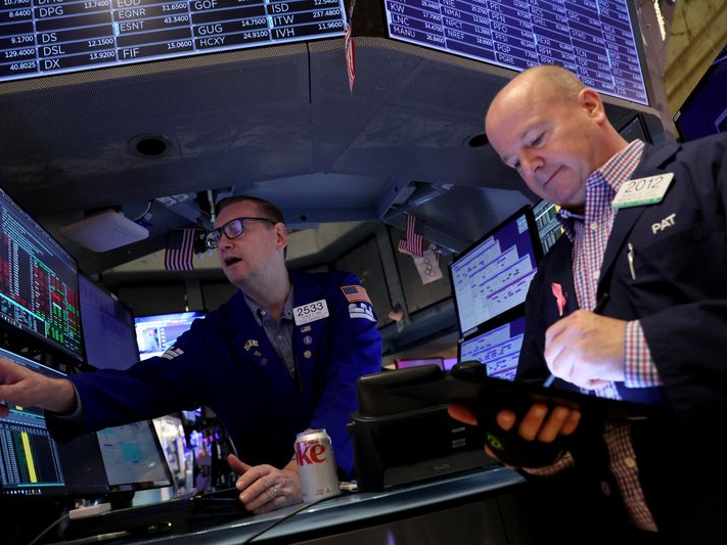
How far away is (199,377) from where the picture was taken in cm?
244

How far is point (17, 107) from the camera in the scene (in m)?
2.31

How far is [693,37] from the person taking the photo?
3.06m

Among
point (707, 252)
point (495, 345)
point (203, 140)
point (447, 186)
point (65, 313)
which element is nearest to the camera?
point (707, 252)

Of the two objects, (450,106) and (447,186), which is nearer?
(450,106)

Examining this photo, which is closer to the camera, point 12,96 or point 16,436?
point 16,436

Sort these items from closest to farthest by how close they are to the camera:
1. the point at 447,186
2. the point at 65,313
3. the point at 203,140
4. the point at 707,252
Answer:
the point at 707,252 → the point at 65,313 → the point at 203,140 → the point at 447,186

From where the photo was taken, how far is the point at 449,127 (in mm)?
3058

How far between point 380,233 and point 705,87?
4.52 metres

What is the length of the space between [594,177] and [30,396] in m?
1.51

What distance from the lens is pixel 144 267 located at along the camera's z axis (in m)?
6.76

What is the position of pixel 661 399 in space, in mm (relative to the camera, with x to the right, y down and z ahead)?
(553, 236, 1194)

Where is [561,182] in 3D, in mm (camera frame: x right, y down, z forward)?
(514, -233, 1662)

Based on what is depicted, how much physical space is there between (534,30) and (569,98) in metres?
1.44

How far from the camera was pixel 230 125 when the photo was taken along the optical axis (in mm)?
2716

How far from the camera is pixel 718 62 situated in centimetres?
268

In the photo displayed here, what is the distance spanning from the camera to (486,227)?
473cm

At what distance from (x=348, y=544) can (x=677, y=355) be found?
63cm

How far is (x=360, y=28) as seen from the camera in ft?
7.90

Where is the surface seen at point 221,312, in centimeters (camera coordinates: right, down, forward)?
(-59, 16, 263)

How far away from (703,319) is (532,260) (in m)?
1.98

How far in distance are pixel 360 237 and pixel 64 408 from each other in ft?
18.1
